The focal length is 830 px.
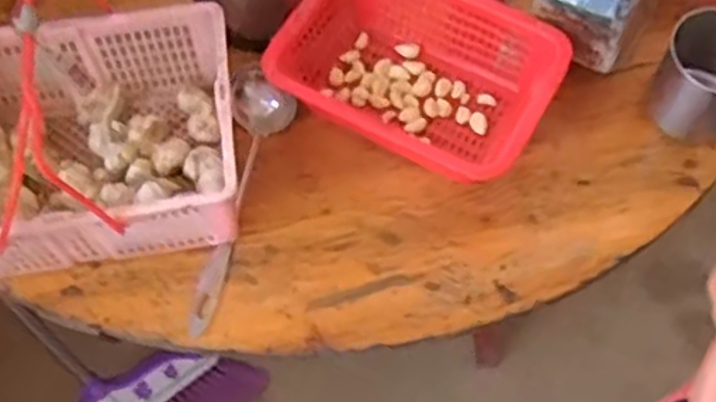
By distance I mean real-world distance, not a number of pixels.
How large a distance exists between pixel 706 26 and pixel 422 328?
0.40 metres

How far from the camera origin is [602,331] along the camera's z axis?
138.5cm

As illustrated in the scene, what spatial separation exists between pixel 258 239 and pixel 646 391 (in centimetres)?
89.1

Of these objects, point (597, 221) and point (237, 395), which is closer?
point (597, 221)

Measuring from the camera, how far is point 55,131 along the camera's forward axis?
0.84 meters

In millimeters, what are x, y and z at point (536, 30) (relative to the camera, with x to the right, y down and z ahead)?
(171, -163, 795)

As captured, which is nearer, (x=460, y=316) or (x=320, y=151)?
(x=460, y=316)

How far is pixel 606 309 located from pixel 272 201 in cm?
78.7

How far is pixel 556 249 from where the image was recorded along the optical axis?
2.532 ft

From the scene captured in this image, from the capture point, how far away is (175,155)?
0.79m

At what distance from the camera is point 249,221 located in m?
0.80

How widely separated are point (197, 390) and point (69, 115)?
0.60m

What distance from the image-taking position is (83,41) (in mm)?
787

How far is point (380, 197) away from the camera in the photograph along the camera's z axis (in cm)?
80.7

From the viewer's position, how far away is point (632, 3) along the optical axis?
75.0 centimetres

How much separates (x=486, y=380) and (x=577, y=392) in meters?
0.16

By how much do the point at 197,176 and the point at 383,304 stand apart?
208 mm

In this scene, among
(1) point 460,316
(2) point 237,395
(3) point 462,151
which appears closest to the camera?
(1) point 460,316

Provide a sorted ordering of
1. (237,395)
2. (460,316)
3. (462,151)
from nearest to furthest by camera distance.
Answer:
1. (460,316)
2. (462,151)
3. (237,395)

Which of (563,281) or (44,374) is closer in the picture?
(563,281)

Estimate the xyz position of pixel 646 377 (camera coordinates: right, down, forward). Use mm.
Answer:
(494, 302, 1392)

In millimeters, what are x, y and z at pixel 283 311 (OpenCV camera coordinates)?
(-66, 100, 754)

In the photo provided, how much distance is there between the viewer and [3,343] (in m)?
1.33
